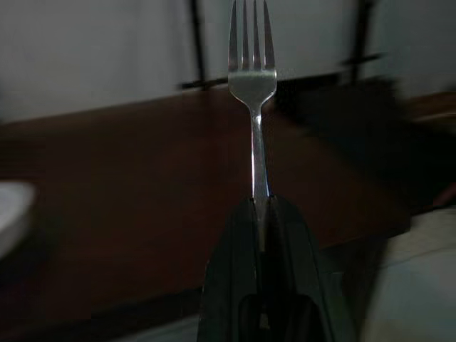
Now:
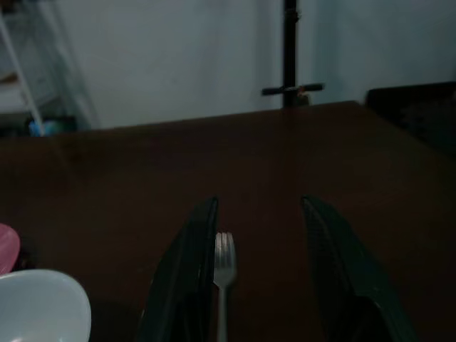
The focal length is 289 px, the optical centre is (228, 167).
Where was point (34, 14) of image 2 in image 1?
out of view
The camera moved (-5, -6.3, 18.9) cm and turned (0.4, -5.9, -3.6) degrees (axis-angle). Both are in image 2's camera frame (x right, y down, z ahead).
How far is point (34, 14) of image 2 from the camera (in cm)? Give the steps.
Same point in image 1: out of view, so can't triangulate
Depth by eye: about 96.9 cm
